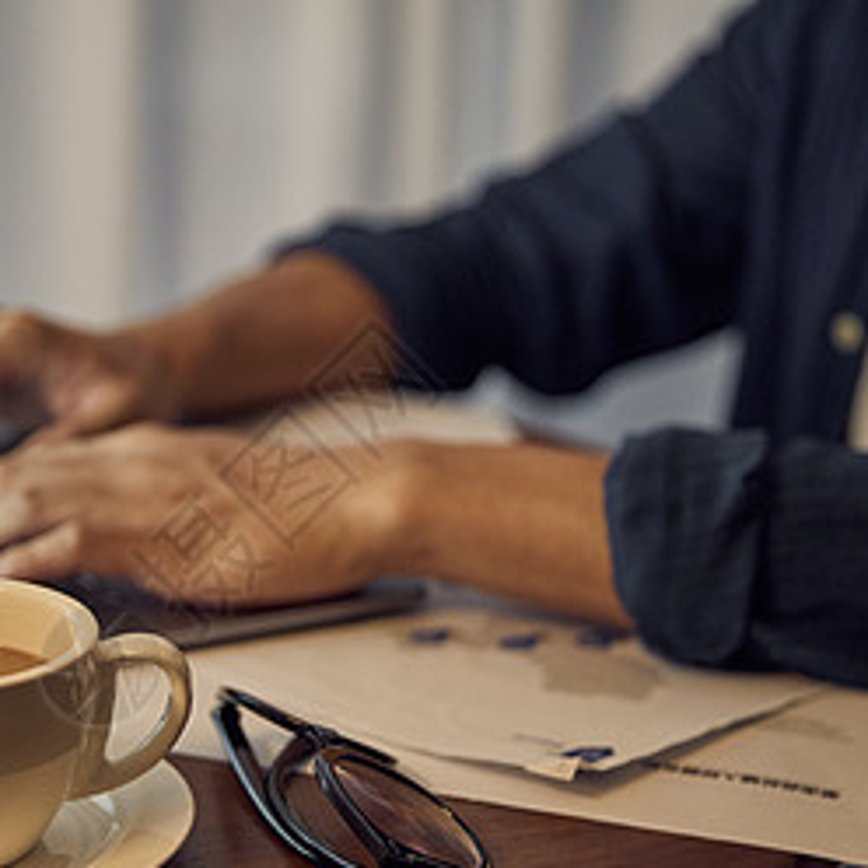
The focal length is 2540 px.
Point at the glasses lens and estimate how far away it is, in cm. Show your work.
Pixel: (407, 813)
Edges: (334, 761), (481, 862)
Size in pixels = √((481 − 334)² + (862 − 761)²) = 178 px
Physical size ≈ 5.3 cm
Distance from the camera = focal length × physical size ÷ size in pixels = 2540 × 5.3 ÷ 178 = 75.6 cm
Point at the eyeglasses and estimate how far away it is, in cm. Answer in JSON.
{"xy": [358, 810], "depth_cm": 74.8}
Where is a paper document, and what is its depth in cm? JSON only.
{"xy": [593, 705], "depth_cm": 86.0}
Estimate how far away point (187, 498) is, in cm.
94.3
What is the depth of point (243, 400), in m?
1.21
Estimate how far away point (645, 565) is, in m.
0.90
